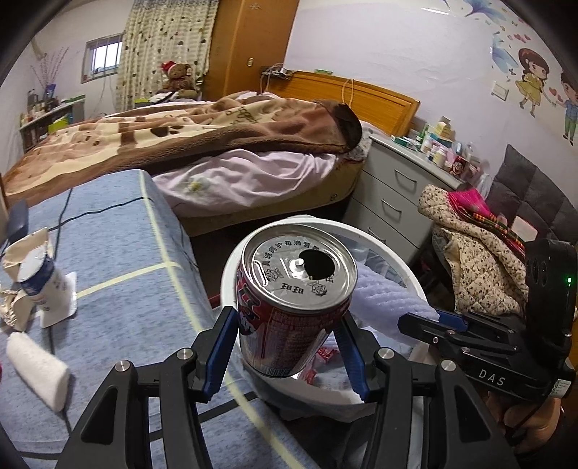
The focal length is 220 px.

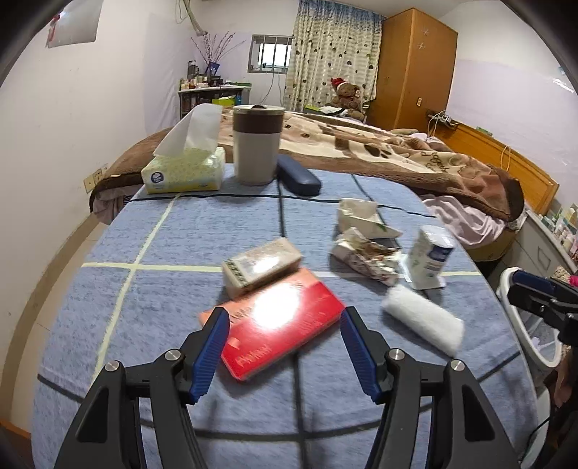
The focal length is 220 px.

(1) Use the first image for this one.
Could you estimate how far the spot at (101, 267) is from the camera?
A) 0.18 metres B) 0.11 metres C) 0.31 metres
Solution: A
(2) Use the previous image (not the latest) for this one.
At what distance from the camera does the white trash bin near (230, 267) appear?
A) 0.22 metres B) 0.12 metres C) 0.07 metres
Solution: A
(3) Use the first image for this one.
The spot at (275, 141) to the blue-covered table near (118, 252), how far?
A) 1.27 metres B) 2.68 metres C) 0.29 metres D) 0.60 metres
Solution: D
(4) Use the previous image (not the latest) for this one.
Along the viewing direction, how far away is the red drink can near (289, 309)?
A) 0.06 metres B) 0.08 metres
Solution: B
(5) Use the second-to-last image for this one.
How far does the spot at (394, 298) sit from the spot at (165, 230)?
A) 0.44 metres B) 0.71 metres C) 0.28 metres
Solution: C
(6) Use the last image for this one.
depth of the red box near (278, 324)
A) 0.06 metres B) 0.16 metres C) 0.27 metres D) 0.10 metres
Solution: B
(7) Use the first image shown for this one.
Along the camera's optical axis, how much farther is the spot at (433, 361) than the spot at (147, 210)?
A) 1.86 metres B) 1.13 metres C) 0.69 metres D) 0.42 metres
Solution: D
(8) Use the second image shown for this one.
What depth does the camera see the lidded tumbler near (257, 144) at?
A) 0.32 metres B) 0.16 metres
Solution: A
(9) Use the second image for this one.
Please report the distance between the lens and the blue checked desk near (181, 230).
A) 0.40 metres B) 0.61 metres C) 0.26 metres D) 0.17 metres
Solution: C
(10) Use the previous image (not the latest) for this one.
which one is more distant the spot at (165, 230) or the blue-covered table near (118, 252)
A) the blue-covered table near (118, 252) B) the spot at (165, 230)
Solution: B
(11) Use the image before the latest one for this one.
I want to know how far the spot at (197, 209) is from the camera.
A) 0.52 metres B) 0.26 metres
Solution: A
